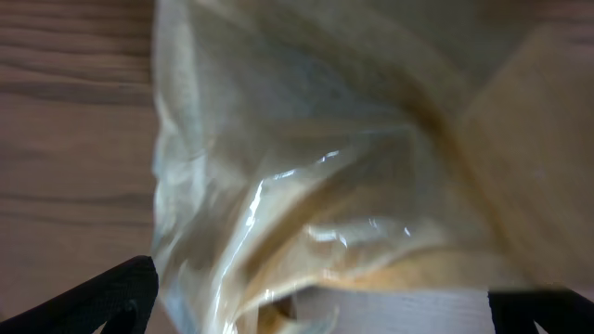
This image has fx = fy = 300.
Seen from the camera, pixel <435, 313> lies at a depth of 17 cm.
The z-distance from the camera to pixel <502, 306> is 8 cm.
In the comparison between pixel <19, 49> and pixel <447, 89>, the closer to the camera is pixel <447, 89>.
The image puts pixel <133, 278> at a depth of 8 cm.
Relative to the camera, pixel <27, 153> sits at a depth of 17 cm.
